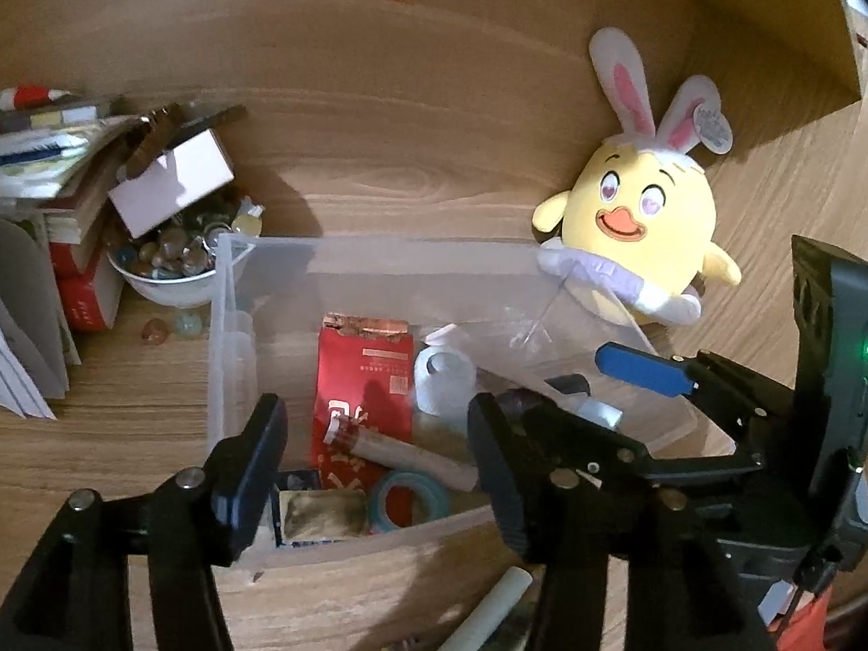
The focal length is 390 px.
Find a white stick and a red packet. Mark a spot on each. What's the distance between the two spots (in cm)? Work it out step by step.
White stick: at (475, 628), depth ≈ 13.1 cm
Red packet: at (366, 358), depth ≈ 22.0 cm
Offset in the image plane ≈ 13.1 cm
Depth offset = 22.0 - 13.1 = 8.9 cm
Total distance = √(offset in the image plane² + depth offset²) = √(13.1² + 8.9²) = 15.8 cm
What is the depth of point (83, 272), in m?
0.181
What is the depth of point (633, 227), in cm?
27.2
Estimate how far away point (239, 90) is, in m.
0.232
